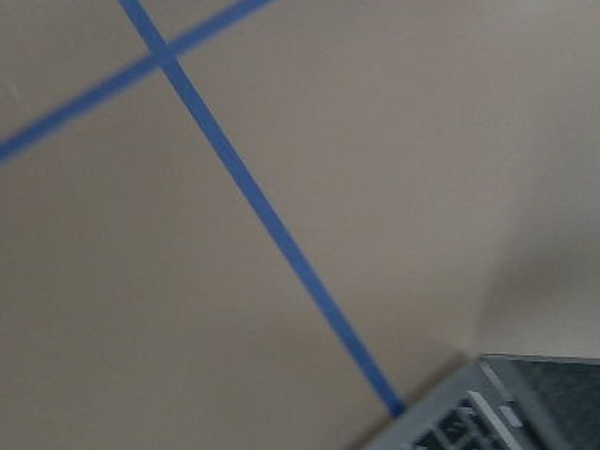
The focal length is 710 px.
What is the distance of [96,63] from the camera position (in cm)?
39.1

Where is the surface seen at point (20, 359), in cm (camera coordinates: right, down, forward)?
(-14.9, 7.2, 36.9)

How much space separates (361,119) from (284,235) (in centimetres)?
8.3

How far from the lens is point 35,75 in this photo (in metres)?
0.383

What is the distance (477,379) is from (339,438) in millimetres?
87

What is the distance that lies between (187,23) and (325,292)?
0.174m

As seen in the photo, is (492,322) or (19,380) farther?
(492,322)

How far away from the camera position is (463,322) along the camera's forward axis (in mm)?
425

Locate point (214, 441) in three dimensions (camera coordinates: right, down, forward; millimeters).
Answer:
(-47, 120, 388)

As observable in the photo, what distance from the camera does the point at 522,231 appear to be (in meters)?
0.438

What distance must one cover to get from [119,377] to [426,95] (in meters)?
0.243

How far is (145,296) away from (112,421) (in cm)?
6.9

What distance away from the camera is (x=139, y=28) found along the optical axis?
0.398m

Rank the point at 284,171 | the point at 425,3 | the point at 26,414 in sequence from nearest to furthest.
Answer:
the point at 26,414, the point at 284,171, the point at 425,3

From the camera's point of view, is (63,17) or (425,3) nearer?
(63,17)

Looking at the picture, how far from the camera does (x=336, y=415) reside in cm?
40.4

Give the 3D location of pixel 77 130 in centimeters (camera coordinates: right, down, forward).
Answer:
(-12.3, -5.2, 38.5)

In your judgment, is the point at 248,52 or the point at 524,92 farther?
the point at 524,92

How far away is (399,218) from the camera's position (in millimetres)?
422

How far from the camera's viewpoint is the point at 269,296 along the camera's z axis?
401mm

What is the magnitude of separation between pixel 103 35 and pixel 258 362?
203 millimetres

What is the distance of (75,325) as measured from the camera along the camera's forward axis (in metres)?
0.377

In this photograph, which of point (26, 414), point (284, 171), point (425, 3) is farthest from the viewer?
point (425, 3)
